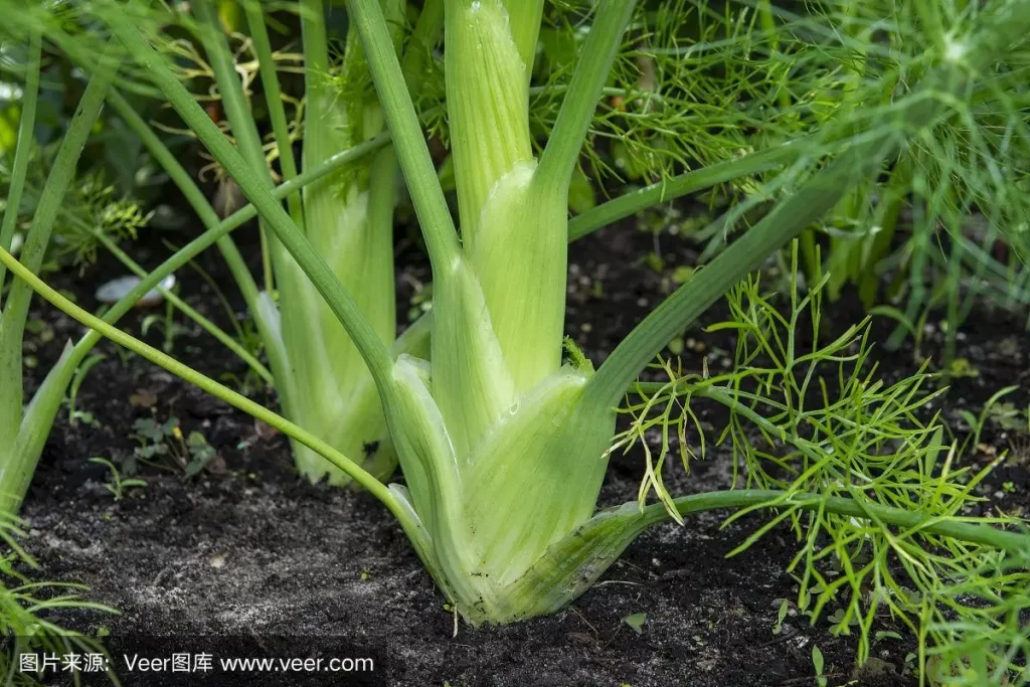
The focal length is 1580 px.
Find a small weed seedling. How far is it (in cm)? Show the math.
Location: (171, 446)
Endpoints: (133, 427), (210, 461)
Size in pixels = √((210 - 133)² + (461 - 427)²) = 84 px
True size ≈ 4.0 cm
Depth = focal length × true size / size in pixels = 1580 × 4.0 / 84 = 75.2 cm
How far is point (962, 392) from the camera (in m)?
0.793
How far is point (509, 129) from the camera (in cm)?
60.9
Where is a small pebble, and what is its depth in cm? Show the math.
Location: (127, 287)
Endpoints: (97, 292), (174, 285)
Size in pixels = √((174 - 97)² + (292 - 285)²) = 77 px
True size ≈ 4.4 cm
Depth = focal length × true size / size in pixels = 1580 × 4.4 / 77 = 90.3 cm
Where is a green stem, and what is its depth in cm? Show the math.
Location: (260, 200)
Endpoints: (109, 5), (389, 394)
Size in pixels = √((389 - 109)² + (394 - 5)²) = 479 px
True size ≈ 18.1 cm
Depth = focal length × true size / size in pixels = 1580 × 18.1 / 479 = 59.7 cm
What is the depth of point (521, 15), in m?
0.613
